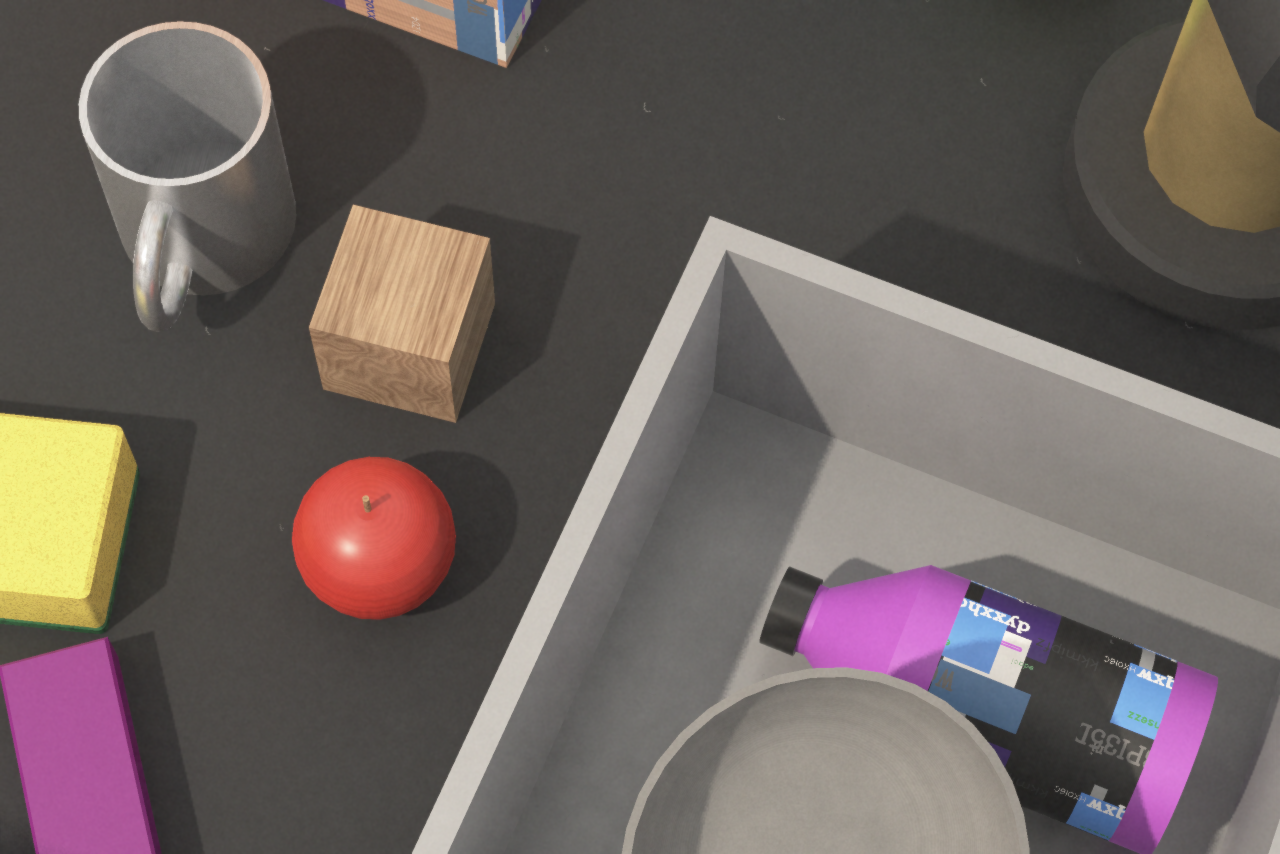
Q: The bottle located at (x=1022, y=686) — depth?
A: Maybe 34.9 inches.
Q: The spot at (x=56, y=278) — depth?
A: Maybe 40.4 inches.
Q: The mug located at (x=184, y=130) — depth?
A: Maybe 40.8 inches.
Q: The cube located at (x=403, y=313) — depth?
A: Maybe 37.8 inches.
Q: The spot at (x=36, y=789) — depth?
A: Maybe 36.0 inches.
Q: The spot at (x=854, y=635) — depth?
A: Maybe 35.6 inches.
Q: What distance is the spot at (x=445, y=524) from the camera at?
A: The camera is 37.1 inches from the spot at (x=445, y=524).
